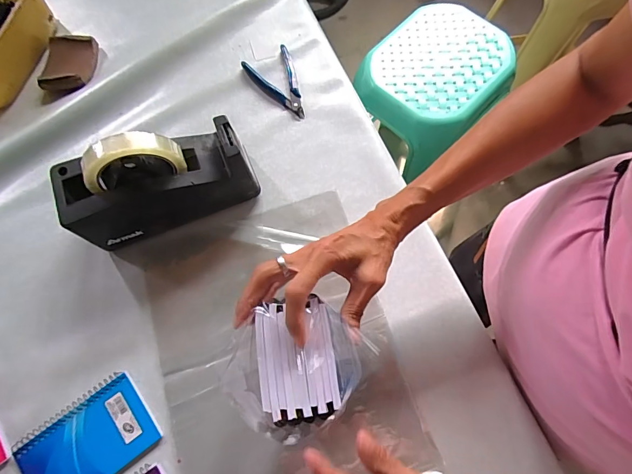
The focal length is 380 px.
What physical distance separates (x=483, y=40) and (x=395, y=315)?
747 millimetres

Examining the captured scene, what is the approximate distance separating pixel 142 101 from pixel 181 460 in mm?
457

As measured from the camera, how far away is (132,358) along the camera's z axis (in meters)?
0.429

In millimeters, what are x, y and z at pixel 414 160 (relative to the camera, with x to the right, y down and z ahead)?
(219, -172, 857)

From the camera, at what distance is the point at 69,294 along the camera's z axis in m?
0.457

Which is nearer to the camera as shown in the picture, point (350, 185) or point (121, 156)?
point (121, 156)

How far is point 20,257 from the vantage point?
1.555ft

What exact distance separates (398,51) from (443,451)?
2.625 feet

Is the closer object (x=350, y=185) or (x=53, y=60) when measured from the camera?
(x=350, y=185)

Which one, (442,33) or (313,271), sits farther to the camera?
(442,33)

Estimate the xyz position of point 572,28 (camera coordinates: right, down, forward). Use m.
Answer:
(0.671, -0.544, 1.002)

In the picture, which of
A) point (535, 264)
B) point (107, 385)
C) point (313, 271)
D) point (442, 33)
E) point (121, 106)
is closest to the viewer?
point (313, 271)

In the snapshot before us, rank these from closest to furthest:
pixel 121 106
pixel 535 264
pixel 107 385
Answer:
pixel 535 264, pixel 107 385, pixel 121 106

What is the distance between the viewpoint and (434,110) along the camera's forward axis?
2.670 ft

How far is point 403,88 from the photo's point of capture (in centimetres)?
83.5

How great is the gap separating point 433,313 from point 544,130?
218mm

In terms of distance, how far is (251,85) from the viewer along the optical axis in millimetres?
549

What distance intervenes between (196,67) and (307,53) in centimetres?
16.3

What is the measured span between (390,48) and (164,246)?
69.2cm

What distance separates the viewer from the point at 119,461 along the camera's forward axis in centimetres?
39.6

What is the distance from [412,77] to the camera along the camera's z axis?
0.844m

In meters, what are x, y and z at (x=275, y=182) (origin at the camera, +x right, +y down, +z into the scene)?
(-0.053, -0.071, 0.499)

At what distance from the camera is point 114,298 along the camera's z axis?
1.490 feet
